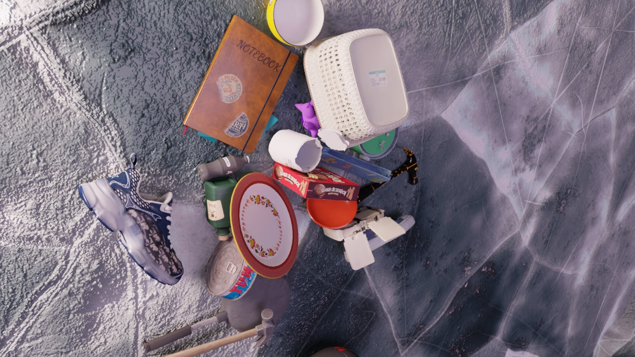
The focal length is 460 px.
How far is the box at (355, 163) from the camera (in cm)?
109.1
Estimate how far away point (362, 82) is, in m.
0.889
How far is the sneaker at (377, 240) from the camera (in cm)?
122.1
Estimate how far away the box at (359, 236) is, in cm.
111.2
